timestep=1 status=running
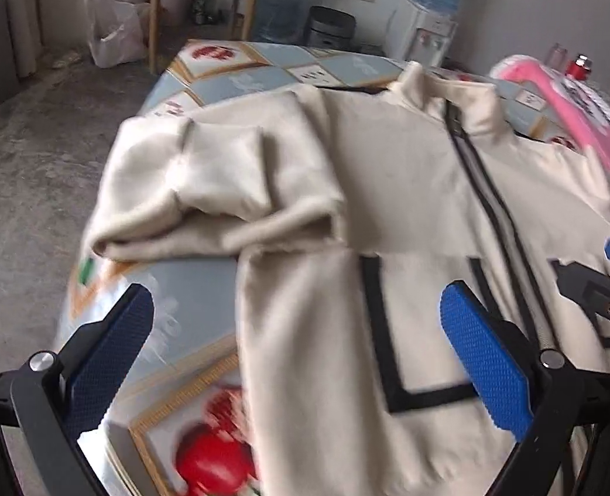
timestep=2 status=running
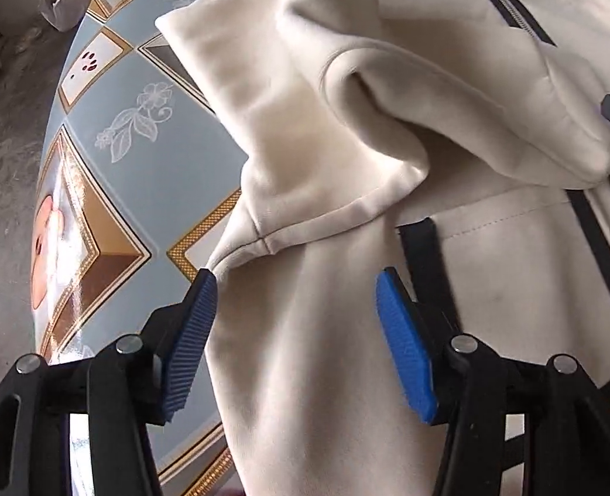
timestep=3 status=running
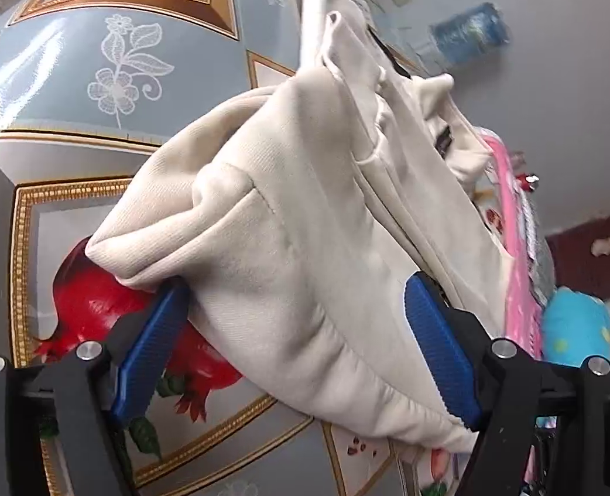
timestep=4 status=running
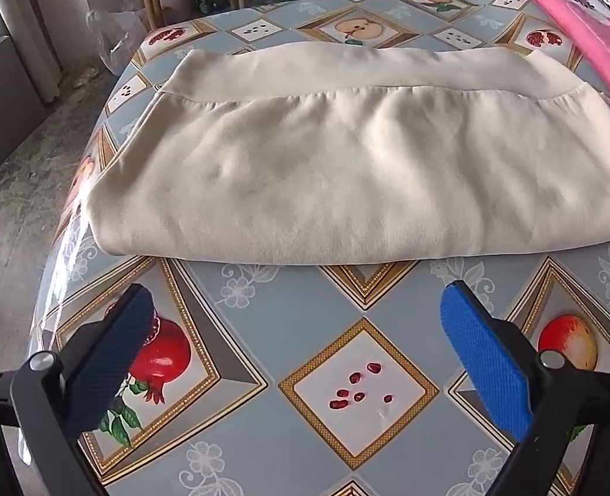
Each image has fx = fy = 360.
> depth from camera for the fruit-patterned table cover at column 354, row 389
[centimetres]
It's about 19.8 centimetres away.
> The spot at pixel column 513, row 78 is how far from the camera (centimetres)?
Roughly 30.7 centimetres from the viewpoint.
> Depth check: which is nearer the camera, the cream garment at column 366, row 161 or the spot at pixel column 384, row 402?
The closer one is the spot at pixel column 384, row 402.
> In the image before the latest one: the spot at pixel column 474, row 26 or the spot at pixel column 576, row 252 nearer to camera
The spot at pixel column 474, row 26 is nearer the lens.
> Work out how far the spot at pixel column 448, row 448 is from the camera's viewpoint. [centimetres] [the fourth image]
Maybe 17.4 centimetres.
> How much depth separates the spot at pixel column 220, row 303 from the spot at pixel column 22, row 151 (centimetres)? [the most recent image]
It's 79.6 centimetres deeper.
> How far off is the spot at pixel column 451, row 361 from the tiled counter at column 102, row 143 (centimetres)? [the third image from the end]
About 20.2 centimetres apart.
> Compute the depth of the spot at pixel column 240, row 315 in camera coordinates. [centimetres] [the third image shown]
It's roughly 11.8 centimetres from the lens.
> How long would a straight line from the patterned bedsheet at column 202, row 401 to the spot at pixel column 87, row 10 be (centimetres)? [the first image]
Approximately 142.9 centimetres.
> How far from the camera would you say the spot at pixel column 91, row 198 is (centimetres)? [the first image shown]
I'd say 79.8 centimetres.
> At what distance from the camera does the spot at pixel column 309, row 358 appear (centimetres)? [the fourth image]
That's 21.0 centimetres.
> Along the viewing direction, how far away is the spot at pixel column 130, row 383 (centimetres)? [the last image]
Roughly 20.1 centimetres from the viewpoint.
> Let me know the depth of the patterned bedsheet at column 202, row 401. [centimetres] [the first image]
It's 19.3 centimetres away.
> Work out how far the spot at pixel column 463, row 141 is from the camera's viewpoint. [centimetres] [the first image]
Estimated at 42.5 centimetres.
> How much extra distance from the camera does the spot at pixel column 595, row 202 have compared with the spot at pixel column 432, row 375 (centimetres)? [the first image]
It's 16.6 centimetres farther away.
